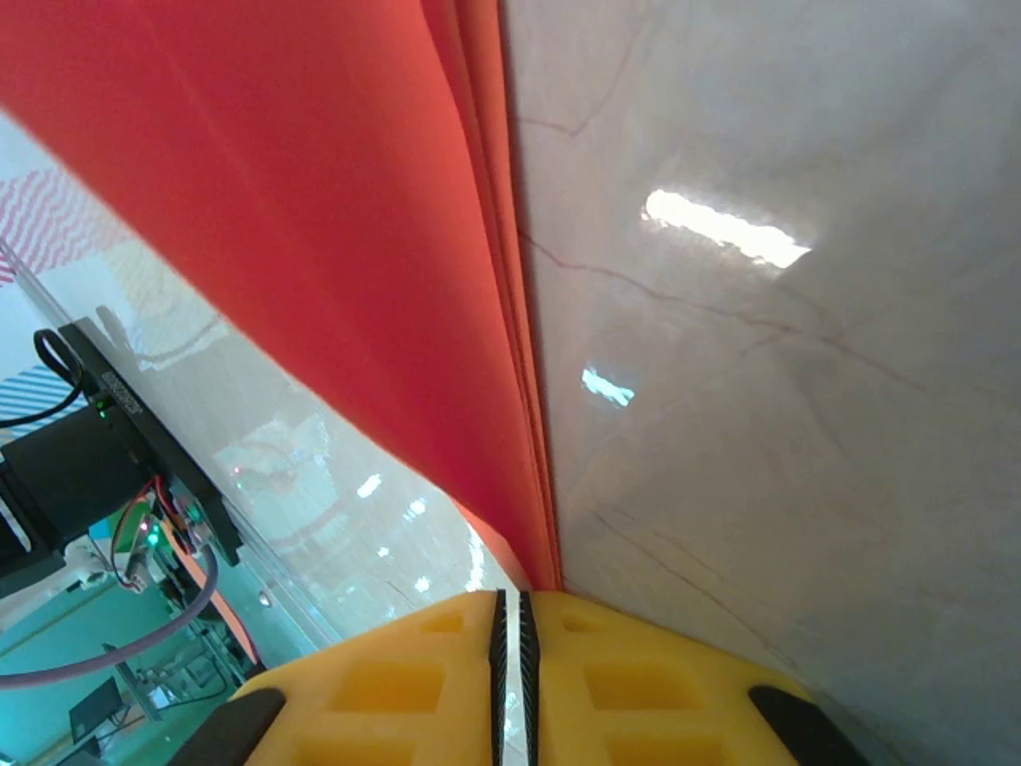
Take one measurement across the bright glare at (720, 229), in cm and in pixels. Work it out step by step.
Physical size ~ 1.2 cm
Edges: (644, 203), (799, 257)
Size in pixels = sqrt((799 - 644)**2 + (257 - 203)**2) = 164 px
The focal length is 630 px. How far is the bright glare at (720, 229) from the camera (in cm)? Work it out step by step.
Distance = focal length * physical size / size in pixels = 630 * 1.2 / 164 = 4.6 cm
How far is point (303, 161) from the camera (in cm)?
6.7
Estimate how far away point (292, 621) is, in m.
0.35
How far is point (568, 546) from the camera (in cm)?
8.3
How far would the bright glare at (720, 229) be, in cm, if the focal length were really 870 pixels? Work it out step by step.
Distance = focal length * physical size / size in pixels = 870 * 1.2 / 164 = 6.4 cm
